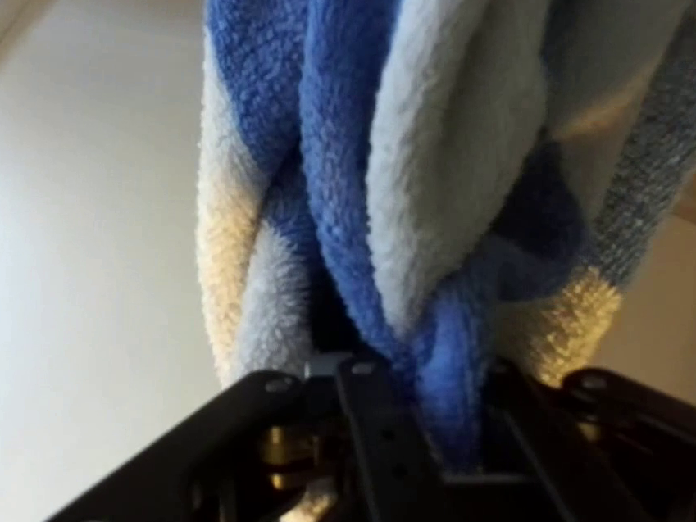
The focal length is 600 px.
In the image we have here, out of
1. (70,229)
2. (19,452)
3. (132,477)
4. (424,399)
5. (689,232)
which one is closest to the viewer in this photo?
(132,477)

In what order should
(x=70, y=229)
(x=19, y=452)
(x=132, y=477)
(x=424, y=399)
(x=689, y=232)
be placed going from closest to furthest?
(x=132, y=477) → (x=424, y=399) → (x=19, y=452) → (x=70, y=229) → (x=689, y=232)

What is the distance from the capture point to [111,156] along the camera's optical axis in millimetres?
1232

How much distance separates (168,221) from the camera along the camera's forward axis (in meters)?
1.204

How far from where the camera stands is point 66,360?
3.495 ft

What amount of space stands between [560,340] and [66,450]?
3.549ft

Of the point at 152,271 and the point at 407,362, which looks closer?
the point at 407,362

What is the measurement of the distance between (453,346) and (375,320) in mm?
17

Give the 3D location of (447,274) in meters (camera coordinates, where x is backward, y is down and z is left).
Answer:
(-0.124, 0.003, -0.020)

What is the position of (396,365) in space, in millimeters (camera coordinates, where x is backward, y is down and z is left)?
(-132, 23, -10)

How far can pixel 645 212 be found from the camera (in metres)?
0.136

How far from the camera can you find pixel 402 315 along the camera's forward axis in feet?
0.404

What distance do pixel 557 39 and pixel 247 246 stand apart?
0.078 meters

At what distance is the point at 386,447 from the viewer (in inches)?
3.75

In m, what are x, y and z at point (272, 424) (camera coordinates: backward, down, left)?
(-0.109, 0.030, 0.014)

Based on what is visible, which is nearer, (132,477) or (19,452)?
(132,477)

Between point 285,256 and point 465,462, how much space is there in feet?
0.183

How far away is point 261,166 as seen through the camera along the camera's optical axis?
13.0 centimetres

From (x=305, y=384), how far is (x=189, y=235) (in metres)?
1.127

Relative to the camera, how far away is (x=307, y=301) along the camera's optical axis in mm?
132

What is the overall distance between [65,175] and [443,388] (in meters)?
1.245

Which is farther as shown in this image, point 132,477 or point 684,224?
point 684,224

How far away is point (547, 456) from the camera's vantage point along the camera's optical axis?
0.312 feet
